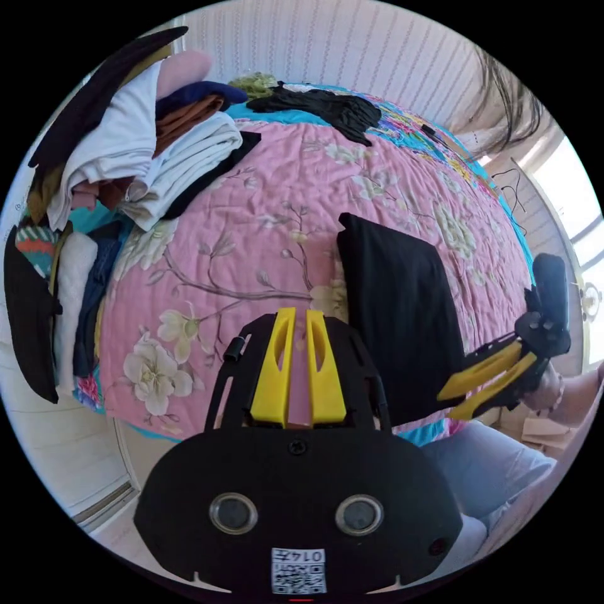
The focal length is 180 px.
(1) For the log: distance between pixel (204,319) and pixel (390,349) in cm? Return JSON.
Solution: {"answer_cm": 26.9}
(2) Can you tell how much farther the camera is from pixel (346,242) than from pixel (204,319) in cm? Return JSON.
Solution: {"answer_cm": 4.4}
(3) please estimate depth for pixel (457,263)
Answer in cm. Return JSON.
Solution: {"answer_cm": 32.5}
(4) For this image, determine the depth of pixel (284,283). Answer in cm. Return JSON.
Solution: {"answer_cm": 24.9}
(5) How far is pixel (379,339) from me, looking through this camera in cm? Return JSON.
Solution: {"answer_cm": 23.9}
